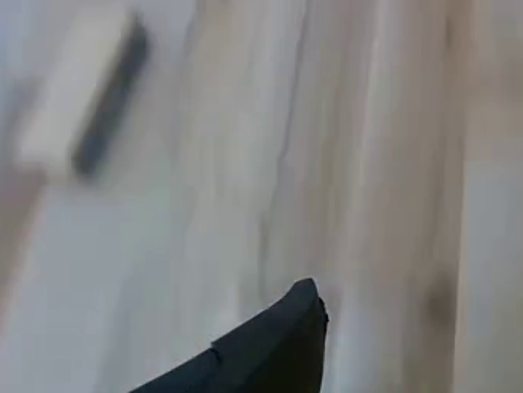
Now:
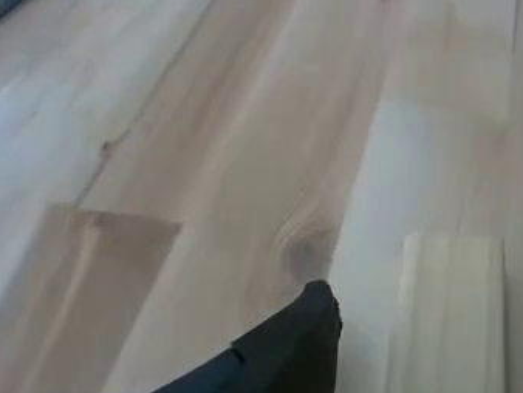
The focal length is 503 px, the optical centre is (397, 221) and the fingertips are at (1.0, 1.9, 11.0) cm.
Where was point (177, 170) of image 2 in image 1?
[323, 236]
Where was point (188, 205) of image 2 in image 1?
[341, 267]
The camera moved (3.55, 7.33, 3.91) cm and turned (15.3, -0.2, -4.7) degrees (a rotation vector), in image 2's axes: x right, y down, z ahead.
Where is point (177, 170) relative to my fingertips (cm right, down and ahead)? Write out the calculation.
In image 1: (323, 236)
Lens distortion: small
Corrected for the turn = (323, 236) rotated by (-15.3, 0.2, 4.7) degrees = (315, 368)
Parallax in y = 368 − 170 = 198 px
Pixels from centre = 368 − 221 = 147 px
Depth = (focal length × move down − pixels from centre × move ahead) ÷ parallax = (503 × 7.33 − 147 × 3.91) ÷ 198 = (3686.99 − 574.77) ÷ 198 = 3112.22 ÷ 198 = 15.7 cm
Right of the camera = (x − centre x) × depth ÷ focal length = (177 − 397) × 15.7 ÷ 503 = -6.9 cm
Down from the camera = (y − centre y) × depth ÷ focal length = (170 − 221) × 15.7 ÷ 503 = -1.6 cm
Offset = (right, down, depth) − fingertips = (-6.9, -1.6, 15.7) − (1.0, 1.9, 11.0) = (-7.9, -3.5, 4.7) cm
Between the fingers? no
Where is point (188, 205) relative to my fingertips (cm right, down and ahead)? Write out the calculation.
In image 1: (341, 267)
Lens distortion: small
Corrected for the turn = (341, 267) rotated by (-15.3, 0.2, 4.7) degrees = (330, 404)
Parallax in y = 404 − 205 = 199 px
Pixels from centre = 404 − 221 = 183 px
Depth = (focal length × move down − pixels from centre × move ahead) ÷ parallax = (503 × 7.33 − 183 × 3.91) ÷ 199 = (3686.99 − 715.53) ÷ 199 = 2971.46 ÷ 199 = 14.9 cm
Right of the camera = (x − centre x) × depth ÷ focal length = (188 − 397) × 14.9 ÷ 503 = -6.2 cm
Down from the camera = (y − centre y) × depth ÷ focal length = (205 − 221) × 14.9 ÷ 503 = -0.5 cm
Offset = (right, down, depth) − fingertips = (-6.2, -0.5, 14.9) − (1.0, 1.9, 11.0) = (-7.2, -2.4, 3.9) cm
Between the fingers? no
